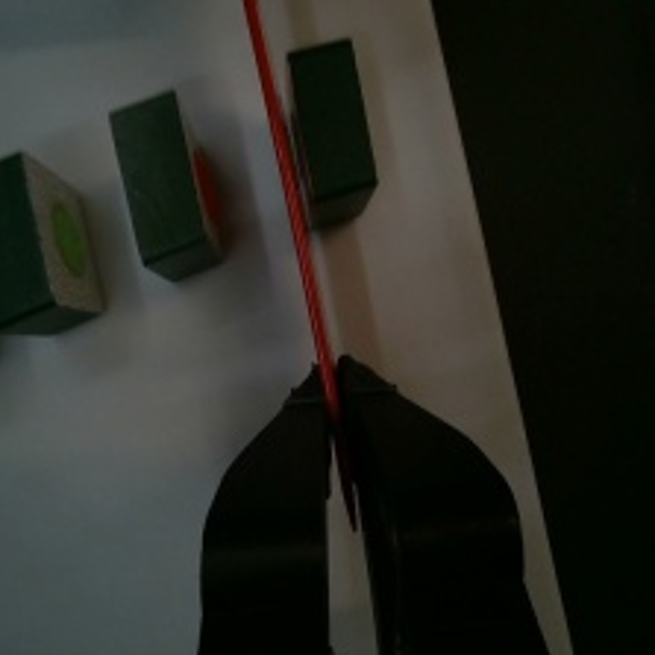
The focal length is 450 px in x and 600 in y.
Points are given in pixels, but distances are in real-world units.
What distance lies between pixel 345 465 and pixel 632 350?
4.64 inches

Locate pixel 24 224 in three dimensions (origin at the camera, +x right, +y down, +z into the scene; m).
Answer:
(-0.083, -0.021, 0.122)

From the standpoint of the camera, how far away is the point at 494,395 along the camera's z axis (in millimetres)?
160

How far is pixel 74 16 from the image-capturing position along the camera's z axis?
0.528 feet

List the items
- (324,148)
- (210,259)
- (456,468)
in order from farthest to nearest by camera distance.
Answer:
1. (210,259)
2. (324,148)
3. (456,468)

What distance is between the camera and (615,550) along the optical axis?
159 mm

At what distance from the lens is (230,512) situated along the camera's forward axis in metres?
0.075

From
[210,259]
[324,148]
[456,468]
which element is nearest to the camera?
[456,468]

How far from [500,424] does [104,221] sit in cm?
14.9

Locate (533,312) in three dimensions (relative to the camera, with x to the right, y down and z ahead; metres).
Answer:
(0.074, -0.004, 0.162)

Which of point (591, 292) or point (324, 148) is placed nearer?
point (324, 148)

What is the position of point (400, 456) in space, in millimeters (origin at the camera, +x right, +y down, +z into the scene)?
(14, 18, 86)

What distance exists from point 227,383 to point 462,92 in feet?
0.382

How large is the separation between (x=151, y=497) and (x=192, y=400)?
0.092 feet

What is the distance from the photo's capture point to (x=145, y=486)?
0.508 ft

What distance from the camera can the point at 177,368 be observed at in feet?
0.515

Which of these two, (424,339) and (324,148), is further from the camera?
(424,339)

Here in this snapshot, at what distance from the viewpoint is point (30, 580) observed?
0.152 m

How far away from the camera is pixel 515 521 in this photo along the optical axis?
0.073 metres

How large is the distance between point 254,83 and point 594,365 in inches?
5.70

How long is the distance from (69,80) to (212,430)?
0.107 m

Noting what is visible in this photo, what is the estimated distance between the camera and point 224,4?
0.537ft

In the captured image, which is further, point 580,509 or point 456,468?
point 580,509
